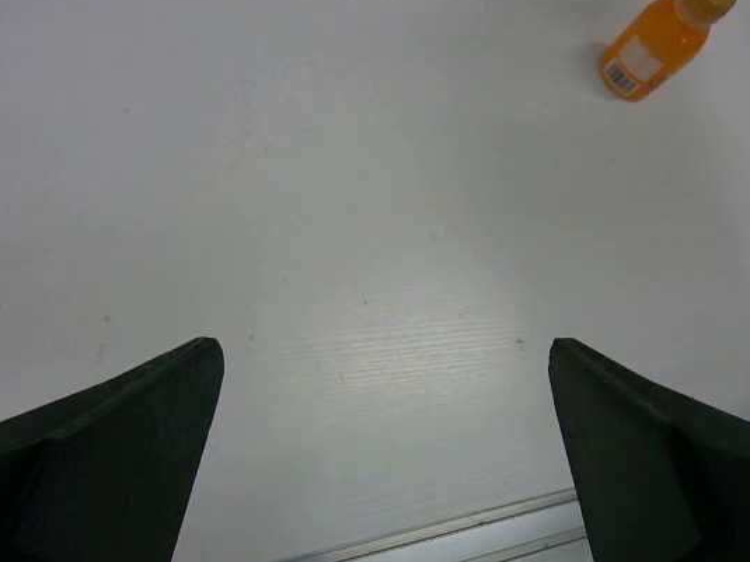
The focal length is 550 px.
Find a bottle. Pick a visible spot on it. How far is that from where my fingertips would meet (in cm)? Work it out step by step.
Where the fingertips would meet: at (384, 349), depth ~ 14.9 cm
Bottle: at (669, 32), depth ~ 46.0 cm
Forward = object depth - fingertip depth = 46.0 - 14.9 = 31.1 cm
Right of the fingertips ~ 22.9 cm
Down from the fingertips ~ -23.4 cm
Straight-line distance = sqrt(forward**2 + right**2 + down**2) = sqrt(31.1**2 + 22.9**2 + (-23.4)**2) = 45.2 cm
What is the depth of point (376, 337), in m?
0.40
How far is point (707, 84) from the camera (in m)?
0.57
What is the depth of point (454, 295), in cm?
42.3
